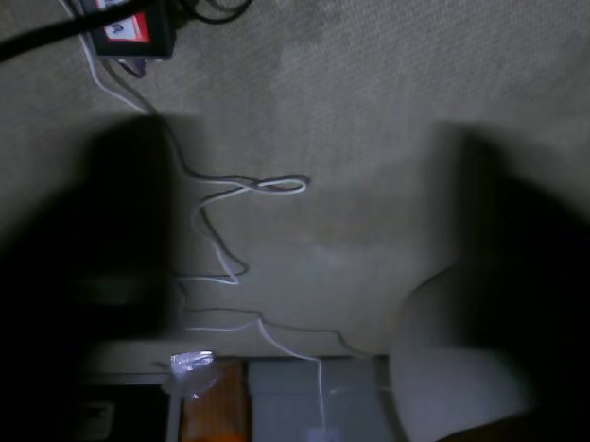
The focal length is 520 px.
[request] The spot at pixel 194,191 and the spot at pixel 238,68: which of them is farther from the lens? Reply in plain English.
[reply] Given the spot at pixel 194,191 and the spot at pixel 238,68, the farther one from the lens is the spot at pixel 194,191.
[request] Does the spot at pixel 130,14 appear deeper in the image than the spot at pixel 331,237? Return a boolean.
[reply] false
[request] Check the photo: how much farther is the spot at pixel 27,178 than the spot at pixel 236,48? Reply in plain English.
[reply] The additional distance from the camera to the spot at pixel 27,178, beyond the spot at pixel 236,48, is 197 mm.
